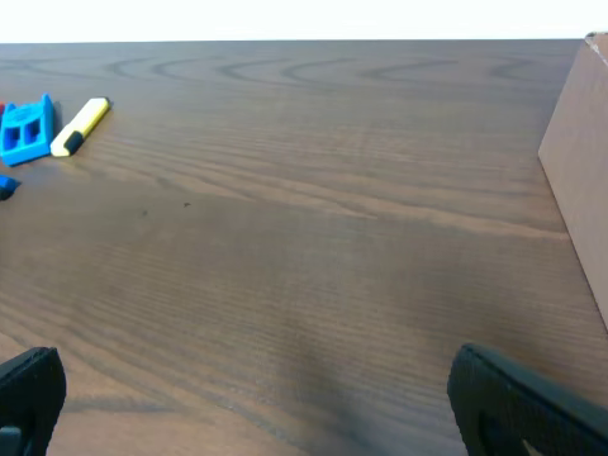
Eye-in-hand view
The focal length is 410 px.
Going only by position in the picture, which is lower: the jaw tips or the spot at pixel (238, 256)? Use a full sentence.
The jaw tips are lower in the picture.
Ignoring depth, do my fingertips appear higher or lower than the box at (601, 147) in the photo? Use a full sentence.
The fingertips are lower in the photo.
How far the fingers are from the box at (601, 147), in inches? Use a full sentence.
Measured from the fingertips, the box at (601, 147) is 10.4in away.
